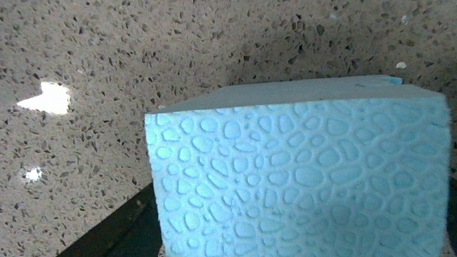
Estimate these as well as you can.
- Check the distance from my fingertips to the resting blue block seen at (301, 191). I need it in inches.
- 1.4 in
